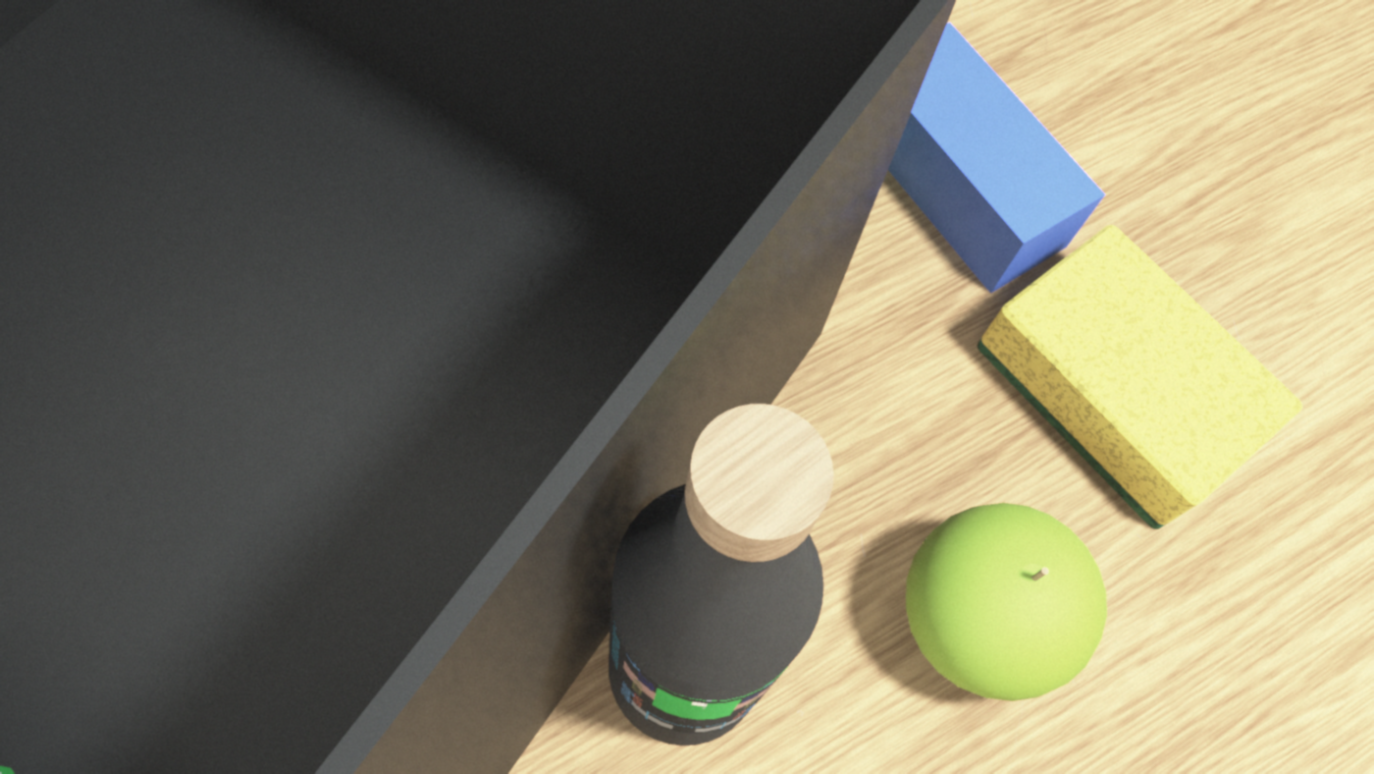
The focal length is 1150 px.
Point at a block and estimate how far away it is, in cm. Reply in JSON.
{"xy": [988, 169], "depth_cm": 50.1}
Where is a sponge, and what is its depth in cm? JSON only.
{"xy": [1136, 376], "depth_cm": 47.3}
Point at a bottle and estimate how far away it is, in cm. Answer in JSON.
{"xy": [720, 578], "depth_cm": 26.5}
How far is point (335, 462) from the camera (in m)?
0.470
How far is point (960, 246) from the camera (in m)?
0.530
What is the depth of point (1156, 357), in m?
0.477
